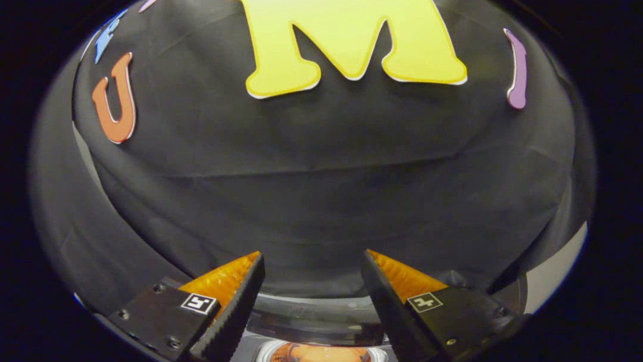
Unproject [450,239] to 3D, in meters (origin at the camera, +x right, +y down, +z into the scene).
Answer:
(0.462, 0.237, 0.539)

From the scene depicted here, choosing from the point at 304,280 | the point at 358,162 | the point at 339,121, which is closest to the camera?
the point at 339,121

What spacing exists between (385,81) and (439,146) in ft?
0.573

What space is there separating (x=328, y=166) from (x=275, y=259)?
19.61 inches

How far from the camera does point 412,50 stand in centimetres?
20.0

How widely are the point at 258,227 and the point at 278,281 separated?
496 mm

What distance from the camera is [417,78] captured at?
0.230m

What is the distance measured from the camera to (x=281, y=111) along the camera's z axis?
29.1cm

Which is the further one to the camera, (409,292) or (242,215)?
(242,215)

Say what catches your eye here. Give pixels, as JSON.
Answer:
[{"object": "washing machine", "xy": [318, 324]}]

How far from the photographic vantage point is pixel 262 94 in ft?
0.876

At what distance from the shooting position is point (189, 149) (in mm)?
347

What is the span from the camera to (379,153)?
1.089 ft

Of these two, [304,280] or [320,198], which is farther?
[304,280]

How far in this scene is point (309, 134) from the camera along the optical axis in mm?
315

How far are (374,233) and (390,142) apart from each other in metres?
0.307

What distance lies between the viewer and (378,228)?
0.486m

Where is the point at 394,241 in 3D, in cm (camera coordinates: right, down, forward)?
(22.6, 21.3, 53.5)
